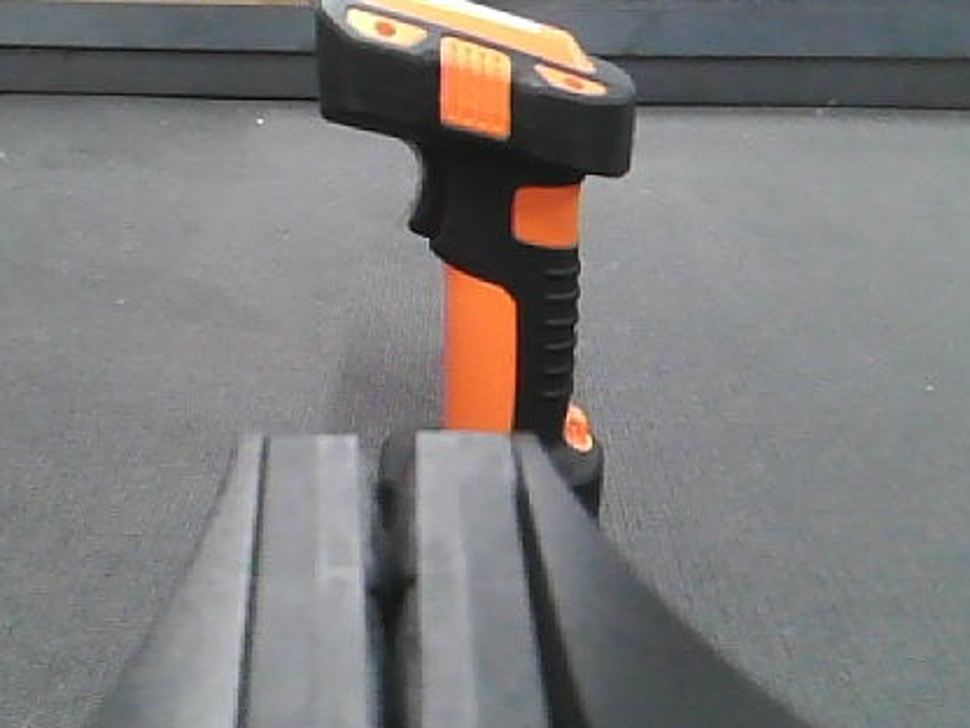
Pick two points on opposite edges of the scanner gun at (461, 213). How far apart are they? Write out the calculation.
Physical size ≈ 14.2 cm
Edges: (443, 418), (481, 5)
Apparent size = √((481 − 443)² + (418 − 5)²) = 415 px
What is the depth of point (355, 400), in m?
0.479
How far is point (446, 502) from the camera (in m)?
0.107
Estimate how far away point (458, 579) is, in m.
0.097
